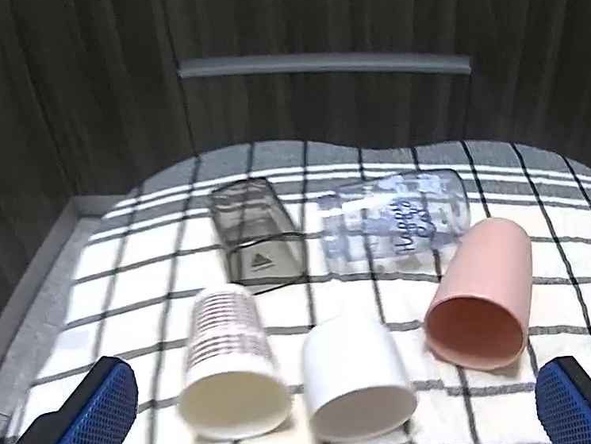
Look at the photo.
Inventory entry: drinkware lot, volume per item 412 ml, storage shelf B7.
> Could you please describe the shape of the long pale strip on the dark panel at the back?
A long, straight, narrow bar.
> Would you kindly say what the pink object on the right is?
It is a pink cup lying on its side.
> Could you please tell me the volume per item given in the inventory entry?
412 ml
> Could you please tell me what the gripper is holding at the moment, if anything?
Nothing; it is empty.
> Tell me if the white cup at 358,379 is wider than 8 centimeters. Write 1 for yes and 0 for no.
0
